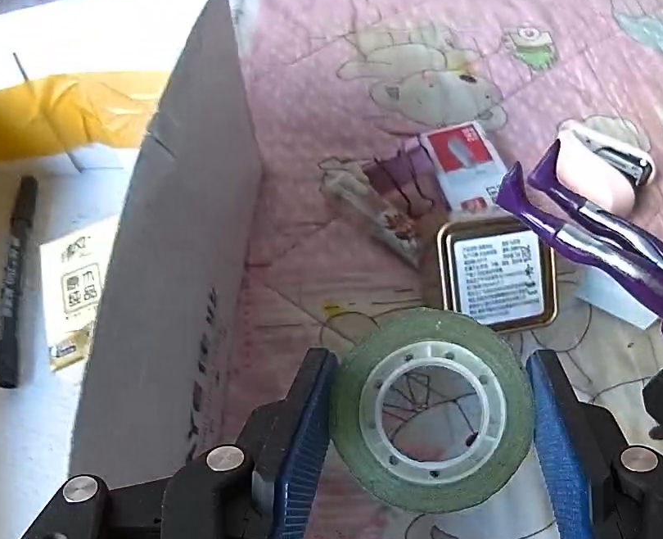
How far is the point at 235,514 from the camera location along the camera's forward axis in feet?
0.246

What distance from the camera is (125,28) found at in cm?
20.2

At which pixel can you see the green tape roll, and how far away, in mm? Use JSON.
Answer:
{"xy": [433, 409], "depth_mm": 217}

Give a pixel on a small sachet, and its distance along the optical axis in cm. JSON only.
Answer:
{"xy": [73, 295], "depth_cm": 23.4}

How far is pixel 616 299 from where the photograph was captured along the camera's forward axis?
0.224 metres

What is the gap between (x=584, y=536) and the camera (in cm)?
6.6

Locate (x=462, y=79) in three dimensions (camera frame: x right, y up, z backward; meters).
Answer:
(0.090, 0.134, -0.329)

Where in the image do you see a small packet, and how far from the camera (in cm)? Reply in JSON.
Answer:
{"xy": [374, 213], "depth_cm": 27.6}

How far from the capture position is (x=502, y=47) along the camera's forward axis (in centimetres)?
34.8

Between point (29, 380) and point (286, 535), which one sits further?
point (29, 380)

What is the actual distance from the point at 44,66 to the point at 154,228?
143mm

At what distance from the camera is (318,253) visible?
0.268 meters

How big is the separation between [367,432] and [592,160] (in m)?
0.218

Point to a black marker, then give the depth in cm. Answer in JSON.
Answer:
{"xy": [14, 278], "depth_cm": 26.0}

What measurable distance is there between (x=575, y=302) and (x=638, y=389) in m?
0.056

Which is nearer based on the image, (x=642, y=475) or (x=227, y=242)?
(x=642, y=475)

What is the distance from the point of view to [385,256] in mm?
264

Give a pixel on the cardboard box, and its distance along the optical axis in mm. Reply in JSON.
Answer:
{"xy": [173, 262], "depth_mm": 172}

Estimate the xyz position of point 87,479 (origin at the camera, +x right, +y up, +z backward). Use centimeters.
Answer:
(-4.6, -3.8, -7.9)

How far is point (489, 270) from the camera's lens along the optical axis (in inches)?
7.33

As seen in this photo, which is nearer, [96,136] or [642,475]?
[642,475]

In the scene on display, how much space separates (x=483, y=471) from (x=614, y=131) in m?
0.283
